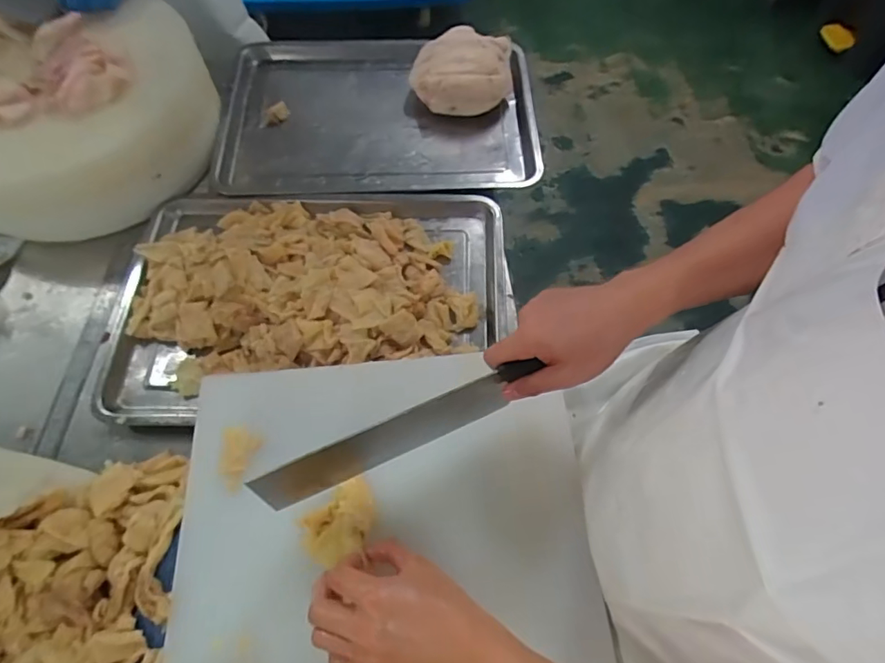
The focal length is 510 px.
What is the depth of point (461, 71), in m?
0.809
